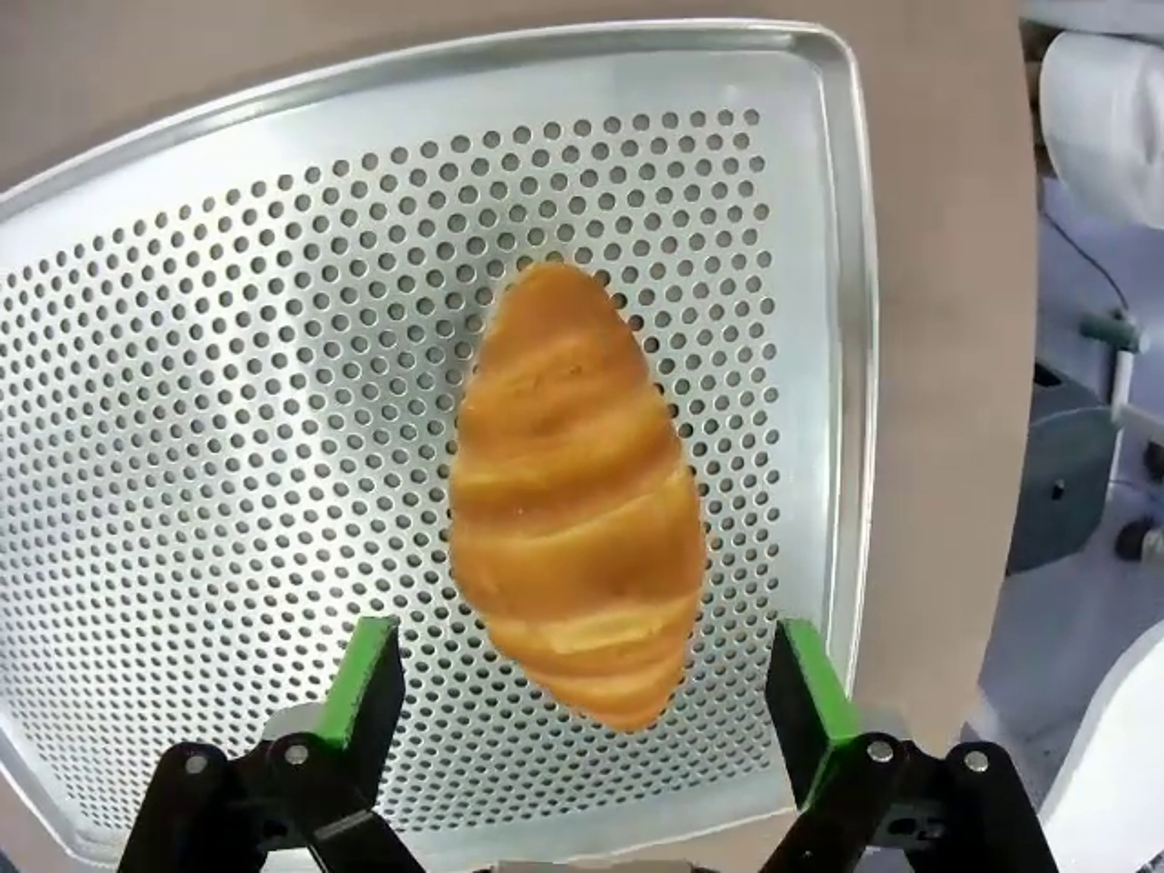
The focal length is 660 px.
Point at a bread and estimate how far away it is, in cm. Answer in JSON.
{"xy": [575, 519], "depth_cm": 15.4}
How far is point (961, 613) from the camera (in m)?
0.25
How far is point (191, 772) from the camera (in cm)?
7.9
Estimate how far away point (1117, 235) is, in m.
1.17
